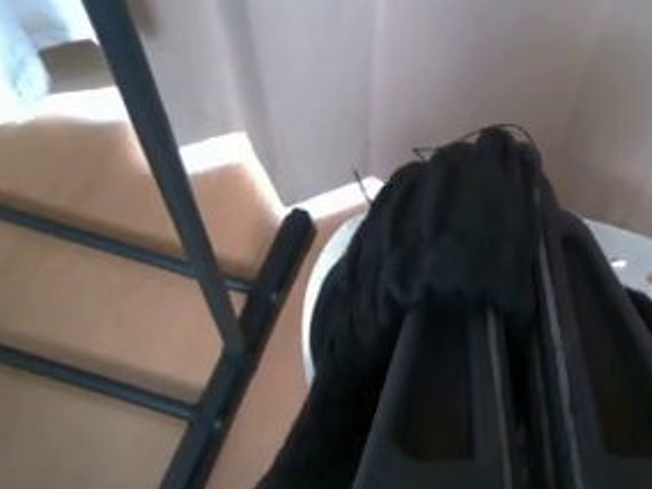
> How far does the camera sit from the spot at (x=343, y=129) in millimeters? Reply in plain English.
It's about 905 mm away.
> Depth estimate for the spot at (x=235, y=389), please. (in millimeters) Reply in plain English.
The spot at (x=235, y=389) sits about 857 mm away.
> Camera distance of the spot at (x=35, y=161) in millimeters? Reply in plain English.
Maybe 1051 mm.
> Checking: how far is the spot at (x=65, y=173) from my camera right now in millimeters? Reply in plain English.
1039 mm from the camera.
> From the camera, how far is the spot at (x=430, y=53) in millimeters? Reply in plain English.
768 mm.
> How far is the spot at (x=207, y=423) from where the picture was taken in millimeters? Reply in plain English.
I'd say 833 mm.
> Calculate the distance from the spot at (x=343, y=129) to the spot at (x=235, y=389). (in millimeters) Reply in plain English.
My estimate is 325 mm.
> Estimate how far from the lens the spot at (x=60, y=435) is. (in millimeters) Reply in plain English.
Depth: 864 mm.
